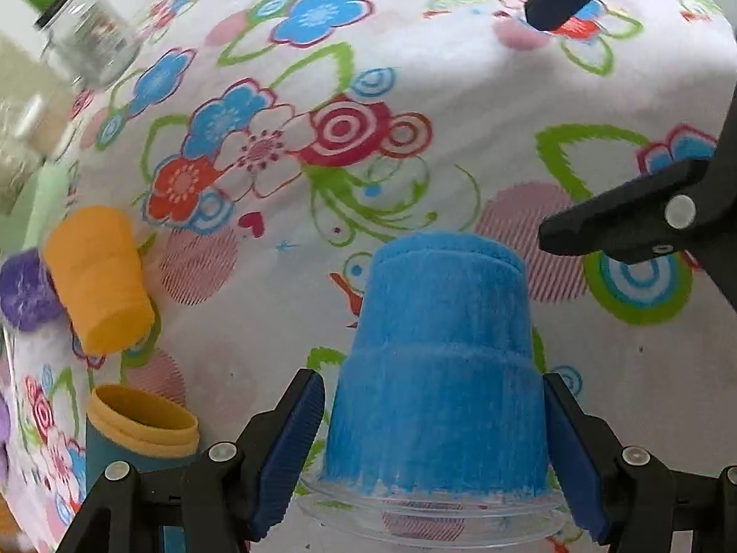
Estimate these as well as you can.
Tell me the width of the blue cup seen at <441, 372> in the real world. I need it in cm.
I'd say 5 centimeters.
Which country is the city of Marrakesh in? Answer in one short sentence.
Marrakesh is in Morocco.
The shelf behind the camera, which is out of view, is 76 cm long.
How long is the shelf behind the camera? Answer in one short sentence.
The shelf is 76 cm long.
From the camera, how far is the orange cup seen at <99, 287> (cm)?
That's 16 centimeters.
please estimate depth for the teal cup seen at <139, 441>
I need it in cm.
Roughly 13 centimeters from the viewpoint.
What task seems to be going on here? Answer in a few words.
Picking up or stacking cups
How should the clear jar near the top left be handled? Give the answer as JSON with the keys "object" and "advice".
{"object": "clear jar", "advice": "Grip it gently around the sides and set it down softly, as it may be breakable."}
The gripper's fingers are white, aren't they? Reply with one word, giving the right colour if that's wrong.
Black
